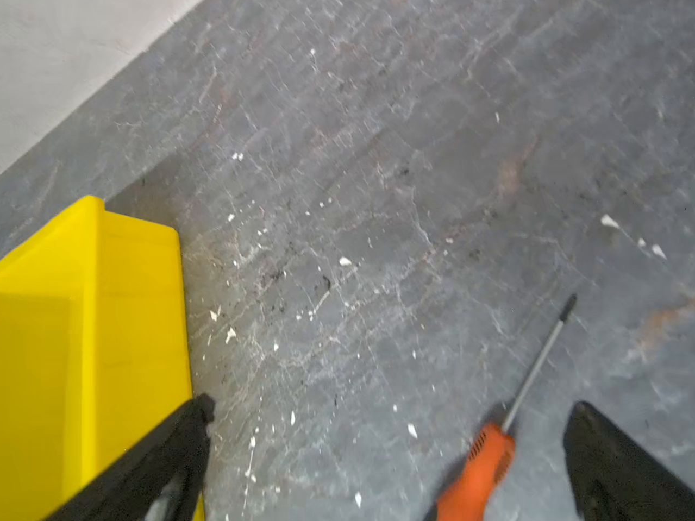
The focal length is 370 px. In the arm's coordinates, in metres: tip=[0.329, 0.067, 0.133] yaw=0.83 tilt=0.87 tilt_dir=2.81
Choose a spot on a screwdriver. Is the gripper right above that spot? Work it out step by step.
Screwdriver: at (476, 472)
Spot straight below the gripper: (482, 371)
Offset right in the image ≈ -0.003 m
Offset up in the image ≈ -0.041 m
Image right, in the arm's axes = (cos(yaw), sin(yaw)) = (cos(0.83), sin(0.83)) = (0.675, 0.738)
Image up, in the arm's axes = (-sin(yaw), cos(yaw)) = (-0.738, 0.675)
Move = offset right · image right + offset up · image up = -0.003 · (0.675, 0.738) + (-0.041) · (-0.738, 0.675) = (0.028, -0.030) m
New position = tip + move = (0.329, 0.067) + (0.028, -0.030) = (0.357, 0.037) m
Length of the move = √(0.028² + (-0.030)²) = 0.041 m
Lined up (within 0.02 m)? 0.041 ≥ 0.02, so no
